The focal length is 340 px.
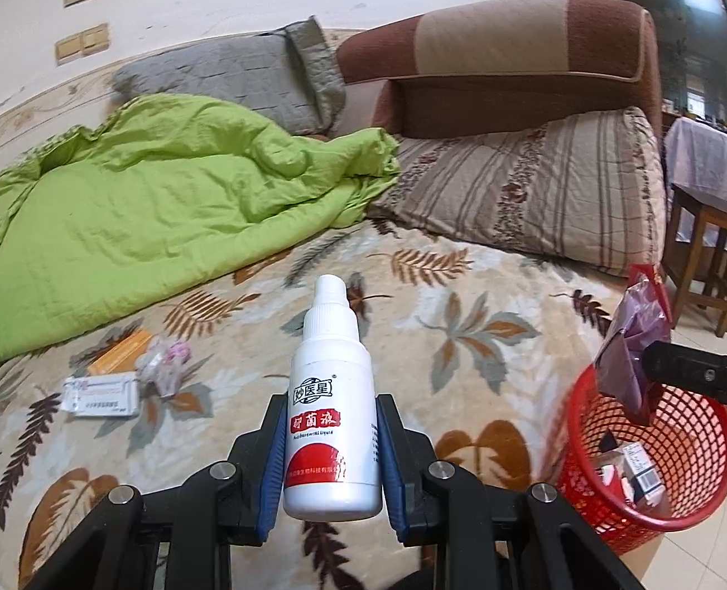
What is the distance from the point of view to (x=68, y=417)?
29.4cm

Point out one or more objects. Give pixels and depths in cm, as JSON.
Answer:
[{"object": "white box", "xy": [102, 397], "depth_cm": 30.3}, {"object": "brown headboard cushion", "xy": [501, 45], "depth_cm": 55.5}, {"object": "orange box", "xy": [119, 354], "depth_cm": 36.8}, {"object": "white spray bottle", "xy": [331, 418], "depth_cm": 9.4}, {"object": "grey pillow", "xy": [245, 78], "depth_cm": 77.2}, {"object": "green quilt", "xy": [139, 212], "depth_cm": 58.4}]

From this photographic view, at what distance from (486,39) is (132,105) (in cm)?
85.5

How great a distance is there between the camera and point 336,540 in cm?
19.7

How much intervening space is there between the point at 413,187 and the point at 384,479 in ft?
2.275

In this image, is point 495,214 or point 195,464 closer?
point 195,464

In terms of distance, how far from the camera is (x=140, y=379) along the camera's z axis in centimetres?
31.8

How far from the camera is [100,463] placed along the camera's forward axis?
24.3cm

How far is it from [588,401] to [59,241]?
0.877 meters

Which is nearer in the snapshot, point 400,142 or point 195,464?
point 195,464

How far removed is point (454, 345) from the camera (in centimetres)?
36.7

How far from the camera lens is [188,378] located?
36.1 cm

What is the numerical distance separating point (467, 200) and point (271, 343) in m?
0.449

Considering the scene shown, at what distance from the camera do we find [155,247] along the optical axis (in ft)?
1.864

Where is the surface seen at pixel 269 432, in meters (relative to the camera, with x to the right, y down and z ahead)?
(-0.027, 0.040, 0.091)

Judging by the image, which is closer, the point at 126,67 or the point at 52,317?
the point at 52,317

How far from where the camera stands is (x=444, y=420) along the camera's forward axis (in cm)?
28.1

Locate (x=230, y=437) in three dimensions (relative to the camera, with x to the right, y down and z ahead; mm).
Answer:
(-123, 132, 282)
